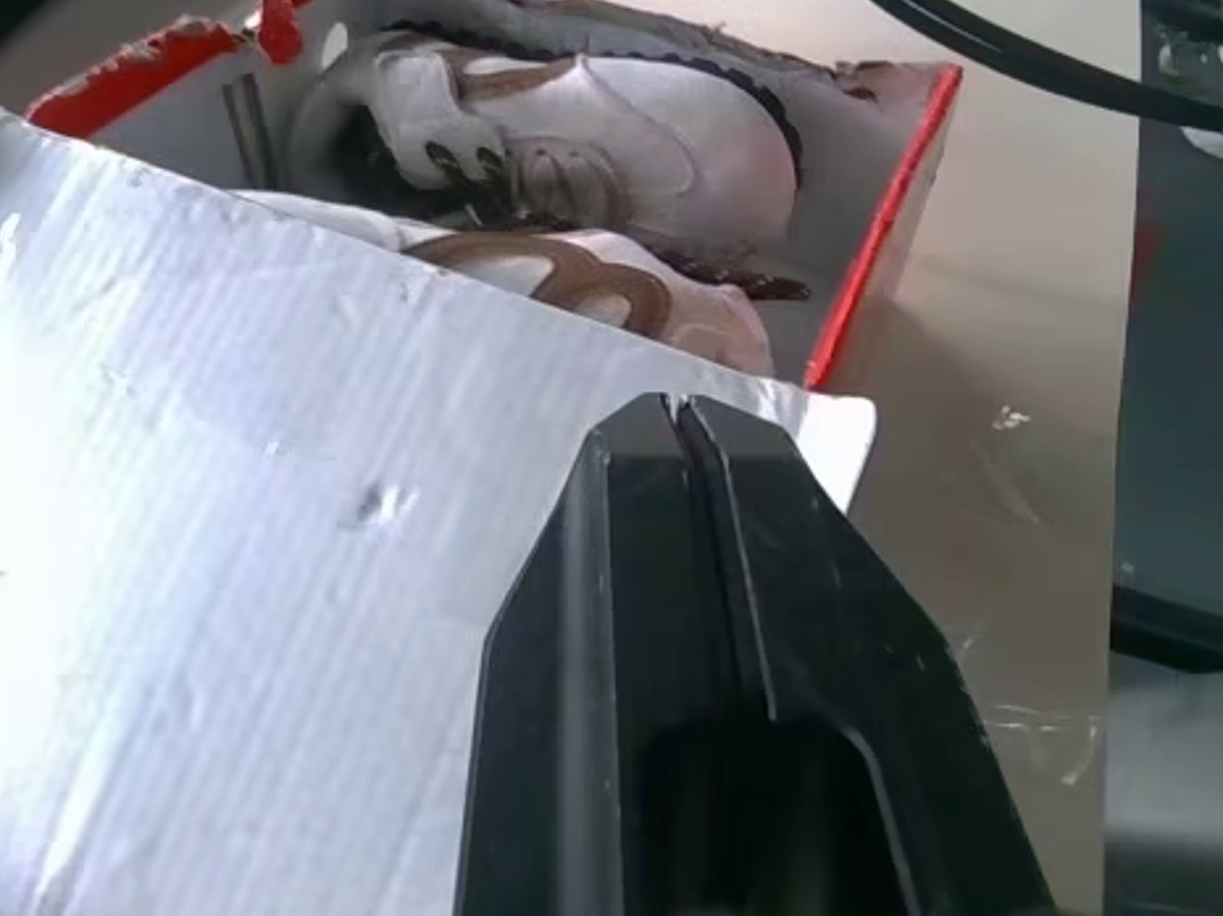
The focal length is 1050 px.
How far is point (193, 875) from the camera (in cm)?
15.9
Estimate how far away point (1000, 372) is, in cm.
30.5
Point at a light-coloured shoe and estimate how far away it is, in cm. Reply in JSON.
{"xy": [656, 153], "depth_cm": 24.6}
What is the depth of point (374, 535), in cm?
16.6
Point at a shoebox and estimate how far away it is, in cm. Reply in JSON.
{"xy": [153, 485], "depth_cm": 17.6}
